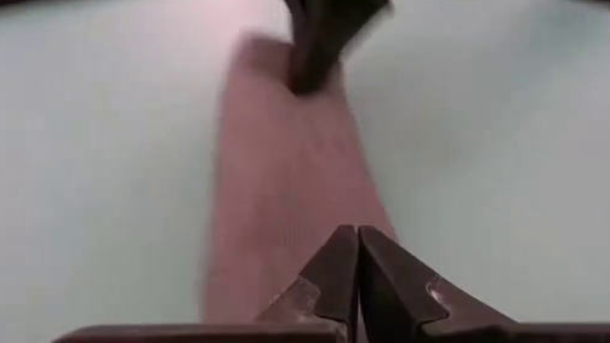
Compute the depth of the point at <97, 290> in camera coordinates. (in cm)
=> 18.3 centimeters
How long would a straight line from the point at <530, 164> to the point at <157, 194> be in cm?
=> 23.6 centimeters
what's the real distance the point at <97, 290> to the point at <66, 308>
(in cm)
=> 1.4 centimeters
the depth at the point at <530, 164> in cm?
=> 25.2 centimeters
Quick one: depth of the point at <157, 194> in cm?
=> 23.1 centimeters
